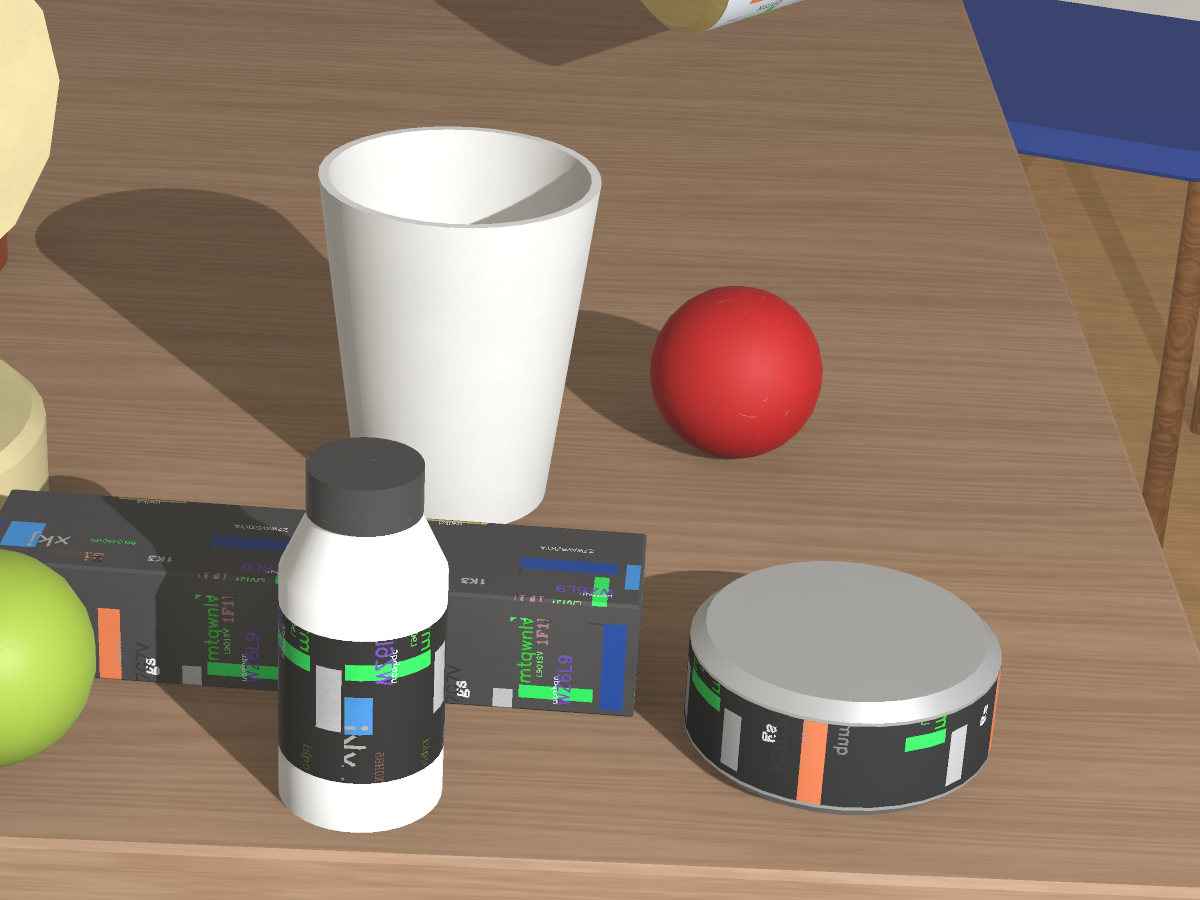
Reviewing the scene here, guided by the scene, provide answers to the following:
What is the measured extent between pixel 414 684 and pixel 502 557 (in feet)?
0.28

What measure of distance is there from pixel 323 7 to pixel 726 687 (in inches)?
26.89

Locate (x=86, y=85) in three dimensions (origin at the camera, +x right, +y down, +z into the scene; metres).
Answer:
(-0.223, -0.158, 1.250)

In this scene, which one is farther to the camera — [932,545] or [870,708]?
[932,545]

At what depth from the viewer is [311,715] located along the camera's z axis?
0.73 metres

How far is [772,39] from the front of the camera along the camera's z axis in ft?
4.45

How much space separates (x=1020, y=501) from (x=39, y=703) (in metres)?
0.34

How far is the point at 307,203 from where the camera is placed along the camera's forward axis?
113.9cm

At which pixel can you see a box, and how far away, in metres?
[222, 594], 0.793 metres

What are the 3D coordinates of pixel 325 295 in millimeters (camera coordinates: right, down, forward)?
(-101, -57, 1058)

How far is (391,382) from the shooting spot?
2.866ft

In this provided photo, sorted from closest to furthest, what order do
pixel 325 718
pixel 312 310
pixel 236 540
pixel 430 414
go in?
pixel 325 718 → pixel 236 540 → pixel 430 414 → pixel 312 310

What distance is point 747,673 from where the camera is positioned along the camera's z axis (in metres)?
0.76

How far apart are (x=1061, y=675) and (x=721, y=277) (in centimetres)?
30.1

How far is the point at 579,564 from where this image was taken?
0.81 m

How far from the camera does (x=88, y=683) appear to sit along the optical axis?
0.76 metres

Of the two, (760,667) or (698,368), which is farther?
(698,368)

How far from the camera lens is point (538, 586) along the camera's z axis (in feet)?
2.61

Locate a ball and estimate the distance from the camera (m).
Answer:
(736, 372), 0.918 m
